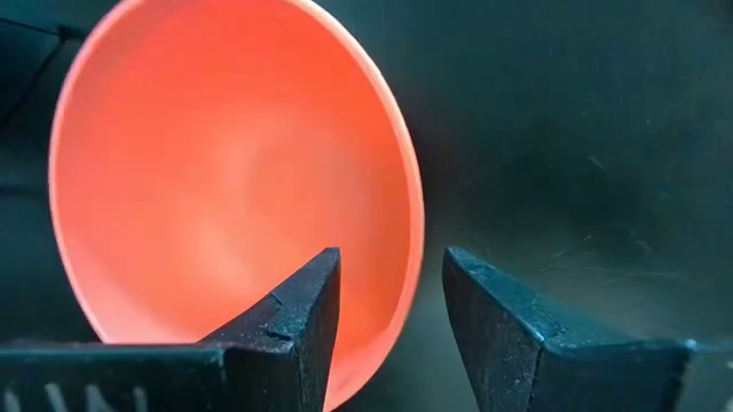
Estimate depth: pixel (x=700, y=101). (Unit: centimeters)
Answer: 13 centimeters or so.
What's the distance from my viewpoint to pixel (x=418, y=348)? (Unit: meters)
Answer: Pixel (x=418, y=348) sits about 0.18 meters away.
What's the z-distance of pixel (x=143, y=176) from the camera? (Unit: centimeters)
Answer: That's 18 centimeters.
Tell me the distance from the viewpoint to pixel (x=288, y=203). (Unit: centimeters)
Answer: Estimated at 19 centimeters.
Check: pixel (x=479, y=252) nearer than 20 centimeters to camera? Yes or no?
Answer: yes
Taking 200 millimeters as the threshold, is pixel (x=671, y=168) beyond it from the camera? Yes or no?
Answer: no
